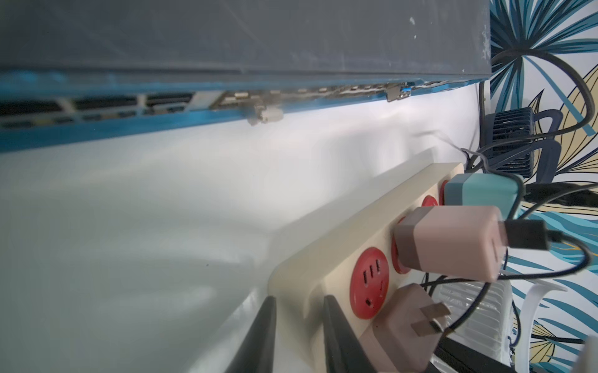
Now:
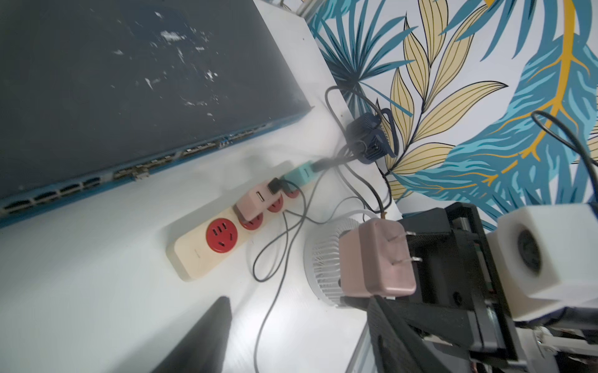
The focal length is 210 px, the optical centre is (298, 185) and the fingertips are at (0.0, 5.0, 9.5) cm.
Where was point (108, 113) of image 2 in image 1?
out of view
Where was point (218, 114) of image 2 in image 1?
[423, 43]
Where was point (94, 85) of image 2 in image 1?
out of view
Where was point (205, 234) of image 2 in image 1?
[350, 277]
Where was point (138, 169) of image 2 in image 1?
[267, 99]
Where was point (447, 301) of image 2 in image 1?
out of view
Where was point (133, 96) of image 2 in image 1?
out of view
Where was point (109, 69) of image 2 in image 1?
out of view
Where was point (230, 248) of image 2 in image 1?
[375, 312]
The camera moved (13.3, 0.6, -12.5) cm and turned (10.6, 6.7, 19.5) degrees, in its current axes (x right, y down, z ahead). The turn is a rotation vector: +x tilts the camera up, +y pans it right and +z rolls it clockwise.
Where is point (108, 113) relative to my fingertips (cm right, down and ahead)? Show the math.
Same point in image 1: out of view, so can't triangulate
Depth by eye ≈ 19.2 cm
Right of the camera ≈ -17.5 cm
Down from the camera ≈ -6.2 cm
Offset = (right, down, depth) - fingertips = (-17.5, -6.2, 19.2) - (0.0, 5.0, 9.5) = (-17.5, -11.2, 9.7) cm
Between the fingers? no
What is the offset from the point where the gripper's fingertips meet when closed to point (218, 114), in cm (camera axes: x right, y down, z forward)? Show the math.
Same point in image 1: (423, 43)
Lens distortion: small
Without the rotation = (423, 43) rotated by (-10.6, -6.7, -19.5) degrees = (342, 74)
Shift in x = 342 - 218 = 124 px
Pixels from centre = 342 - 298 = 44 px
Depth = (focal length * move right - pixels from centre * move ahead) / shift = (210 * 13.3 - 44 * (-12.5)) / 124 = (2793 - (-550)) / 124 = 3343 / 124 = 27.0 cm
Right of the camera ≈ -10.3 cm
Down from the camera ≈ -8.6 cm
Offset = (right, down, depth) - fingertips = (-10.3, -8.6, 27.0) - (0.0, 5.0, 9.5) = (-10.3, -13.6, 17.5) cm
Between the fingers? no
